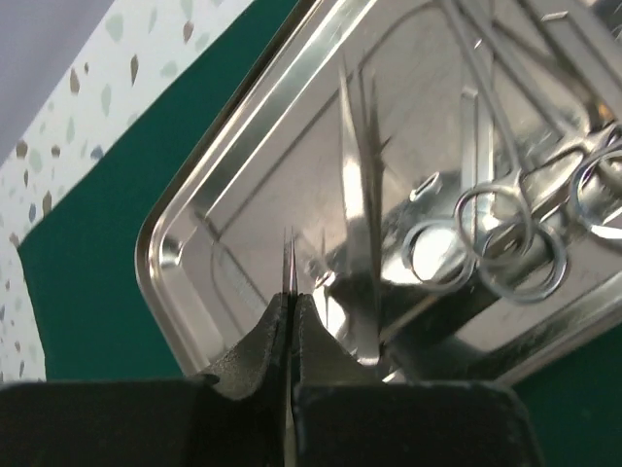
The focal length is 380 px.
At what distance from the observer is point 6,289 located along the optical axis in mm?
343

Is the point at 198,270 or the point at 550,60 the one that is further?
the point at 198,270

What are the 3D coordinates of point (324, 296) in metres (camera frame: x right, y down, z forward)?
(0.003, 0.026, 0.168)

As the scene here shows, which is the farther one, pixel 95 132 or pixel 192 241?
pixel 95 132

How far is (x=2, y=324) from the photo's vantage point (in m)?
0.349

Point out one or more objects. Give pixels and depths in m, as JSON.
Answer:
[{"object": "tray", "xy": [224, 146], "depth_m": 0.197}]

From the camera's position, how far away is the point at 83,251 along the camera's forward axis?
0.895 feet

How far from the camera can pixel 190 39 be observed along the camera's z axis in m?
0.217

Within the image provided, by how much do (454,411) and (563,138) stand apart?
0.398 feet

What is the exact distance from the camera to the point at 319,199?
0.170 meters

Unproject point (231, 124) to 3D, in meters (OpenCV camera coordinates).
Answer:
(-0.044, -0.058, 0.193)

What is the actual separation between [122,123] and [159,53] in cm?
5.3

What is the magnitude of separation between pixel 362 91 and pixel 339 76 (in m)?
0.014

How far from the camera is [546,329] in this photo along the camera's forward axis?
123 mm

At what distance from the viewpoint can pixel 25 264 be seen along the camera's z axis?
0.317 metres

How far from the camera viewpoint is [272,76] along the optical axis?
0.180 m

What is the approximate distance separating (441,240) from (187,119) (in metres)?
0.157

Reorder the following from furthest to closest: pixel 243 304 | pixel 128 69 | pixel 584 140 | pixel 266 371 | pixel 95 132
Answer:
pixel 95 132
pixel 128 69
pixel 243 304
pixel 584 140
pixel 266 371
